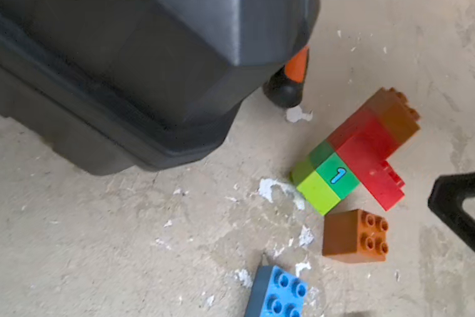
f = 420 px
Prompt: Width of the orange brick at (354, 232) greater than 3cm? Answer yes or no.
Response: Yes

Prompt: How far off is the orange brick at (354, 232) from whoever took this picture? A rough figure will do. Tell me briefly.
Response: Depth: 32cm.

